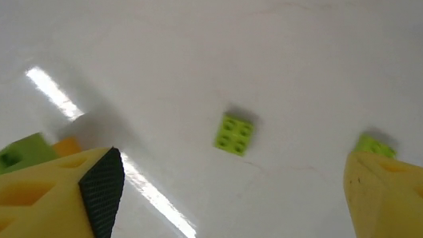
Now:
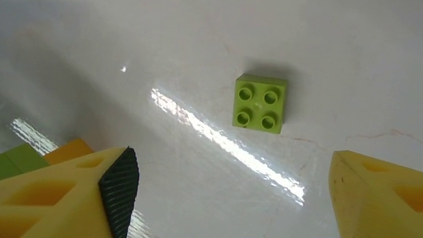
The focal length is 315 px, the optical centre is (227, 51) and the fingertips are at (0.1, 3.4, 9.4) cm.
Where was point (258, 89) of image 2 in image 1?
[237, 124]
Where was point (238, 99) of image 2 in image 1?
[222, 129]
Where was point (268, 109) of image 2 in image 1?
[240, 139]
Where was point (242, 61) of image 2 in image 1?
[226, 103]
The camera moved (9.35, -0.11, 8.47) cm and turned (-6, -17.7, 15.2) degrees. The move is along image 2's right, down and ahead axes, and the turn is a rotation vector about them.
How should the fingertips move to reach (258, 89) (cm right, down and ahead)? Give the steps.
In image 1: (237, 124)
Lens distortion: small
Without the rotation = (237, 124) rotated by (6, 17.7, -15.2) degrees = (352, 75)
Parallax in x = 352 - 258 = 94 px
Pixels from centre = 352 - 227 = 125 px
Depth = (focal length * move right - pixels from centre * move ahead) / parallax = (315 * 9.35 - 125 * 8.47) / 94 = (2945.25 - 1058.75) / 94 = 1886.5 / 94 = 20.1 cm
Right of the camera = (x - centre x) * depth / focal length = (258 - 227) * 20.1 / 315 = 2.0 cm
Down from the camera = (y - centre y) * depth / focal length = (89 - 51) * 20.1 / 315 = 2.4 cm
From the fingertips = (right, down, depth) - fingertips = (2.0, 2.4, 20.1) - (0.1, 3.4, 9.4) = (1.9, -1.0, 10.7) cm
Between the fingers? no
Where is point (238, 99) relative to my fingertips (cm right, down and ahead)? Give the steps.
In image 1: (222, 129)
Lens distortion: small
Without the rotation = (222, 129) rotated by (6, 17.7, -15.2) degrees = (337, 83)
Parallax in x = 337 - 238 = 99 px
Pixels from centre = 337 - 227 = 110 px
Depth = (focal length * move right - pixels from centre * move ahead) / parallax = (315 * 9.35 - 110 * 8.47) / 99 = (2945.25 - 931.7) / 99 = 2013.55 / 99 = 20.3 cm
Right of the camera = (x - centre x) * depth / focal length = (238 - 227) * 20.3 / 315 = 0.7 cm
Down from the camera = (y - centre y) * depth / focal length = (99 - 51) * 20.3 / 315 = 3.1 cm
From the fingertips = (right, down, depth) - fingertips = (0.7, 3.1, 20.3) - (0.1, 3.4, 9.4) = (0.6, -0.3, 10.9) cm
Between the fingers? no
